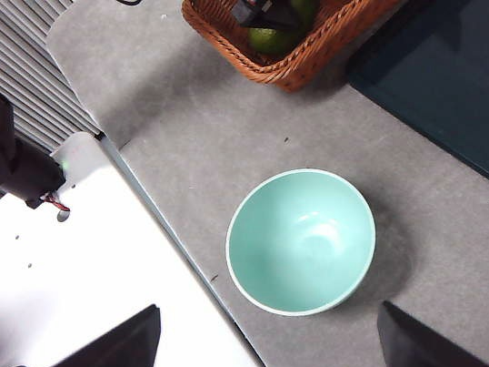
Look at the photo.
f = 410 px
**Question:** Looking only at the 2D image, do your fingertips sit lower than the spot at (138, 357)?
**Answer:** no

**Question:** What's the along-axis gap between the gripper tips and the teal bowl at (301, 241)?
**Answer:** about 9.3 inches

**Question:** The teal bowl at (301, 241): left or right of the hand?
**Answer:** right

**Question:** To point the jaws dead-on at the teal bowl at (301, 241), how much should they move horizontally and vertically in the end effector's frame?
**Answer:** 1.1 inches right, 3.3 inches down

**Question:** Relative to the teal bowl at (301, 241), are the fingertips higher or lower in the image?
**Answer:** lower

